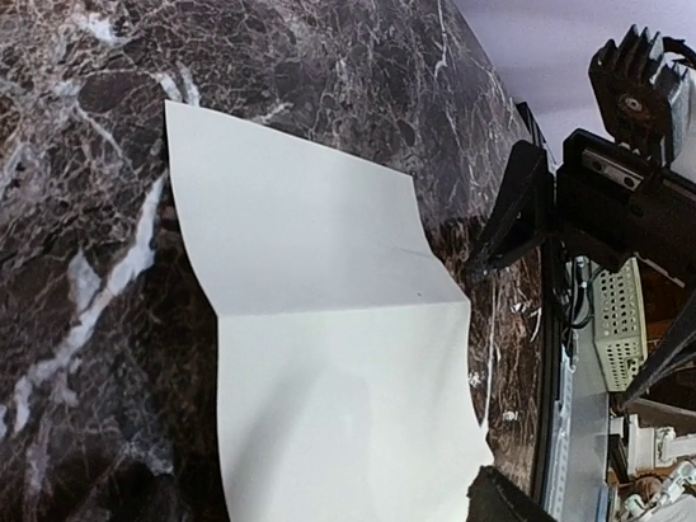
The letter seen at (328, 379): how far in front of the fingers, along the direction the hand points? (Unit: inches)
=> ~1.8 inches
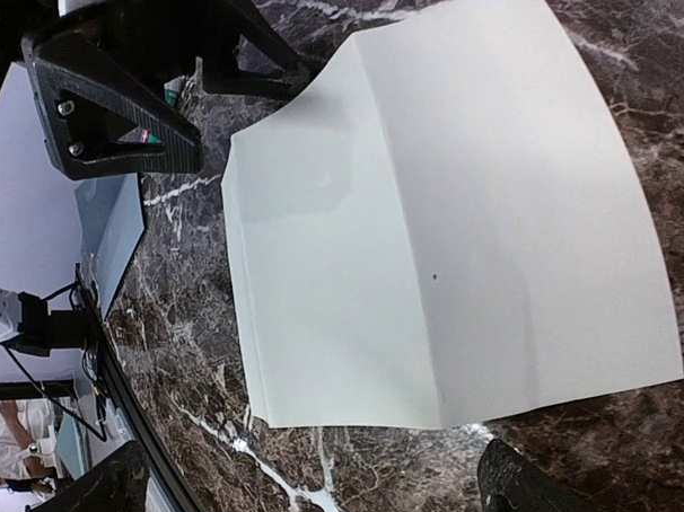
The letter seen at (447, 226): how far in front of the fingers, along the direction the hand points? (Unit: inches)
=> ~2.2 inches
